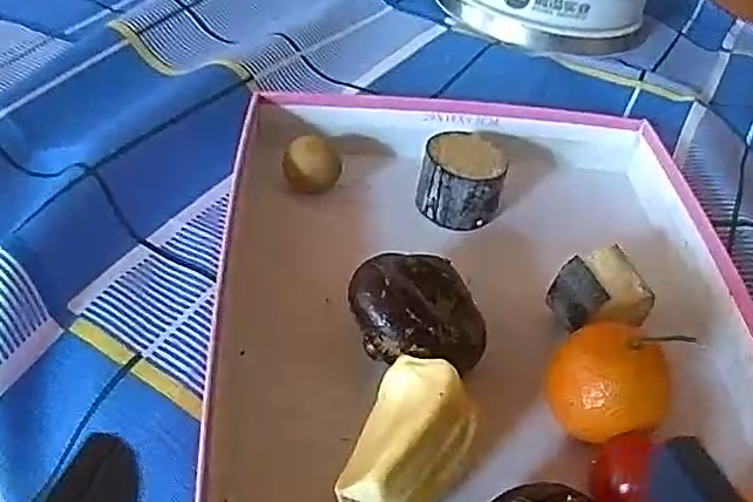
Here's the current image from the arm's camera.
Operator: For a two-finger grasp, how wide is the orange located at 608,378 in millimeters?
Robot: About 40 mm
